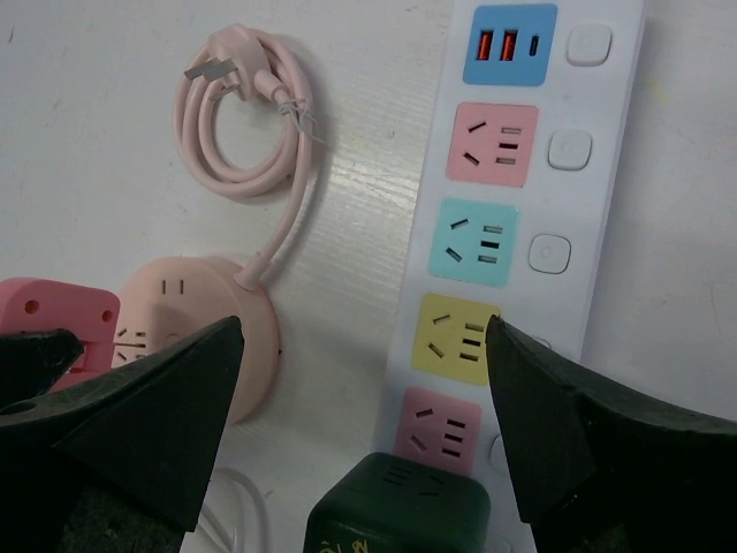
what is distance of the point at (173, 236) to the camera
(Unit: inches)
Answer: 11.2 inches
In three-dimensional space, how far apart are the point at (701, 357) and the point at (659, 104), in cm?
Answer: 11.0 centimeters
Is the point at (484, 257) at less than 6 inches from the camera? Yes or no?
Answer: no
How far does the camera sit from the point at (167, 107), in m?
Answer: 0.289 meters
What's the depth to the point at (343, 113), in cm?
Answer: 24.6 centimeters
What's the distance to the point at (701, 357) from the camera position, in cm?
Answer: 18.7 centimeters
